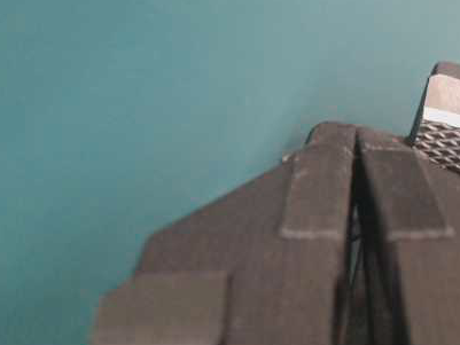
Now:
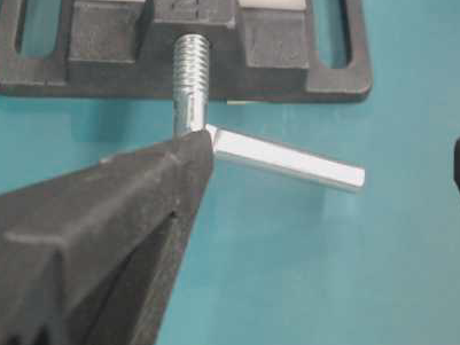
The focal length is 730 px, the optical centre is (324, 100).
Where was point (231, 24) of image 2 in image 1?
out of view
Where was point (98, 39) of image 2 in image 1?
out of view
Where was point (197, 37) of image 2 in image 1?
out of view
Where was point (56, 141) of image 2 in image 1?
out of view
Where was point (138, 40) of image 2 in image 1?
out of view
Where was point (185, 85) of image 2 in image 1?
out of view
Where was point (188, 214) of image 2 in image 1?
on the gripper
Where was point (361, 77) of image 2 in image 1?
out of view
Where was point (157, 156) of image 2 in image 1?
on the gripper
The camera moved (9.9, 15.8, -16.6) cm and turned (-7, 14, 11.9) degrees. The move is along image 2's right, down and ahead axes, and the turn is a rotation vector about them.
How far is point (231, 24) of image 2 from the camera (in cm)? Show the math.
In image 1: out of view, so can't triangulate
Depth ≈ 27.8 cm
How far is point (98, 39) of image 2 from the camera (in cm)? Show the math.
In image 1: out of view, so can't triangulate
Depth ≈ 29.3 cm
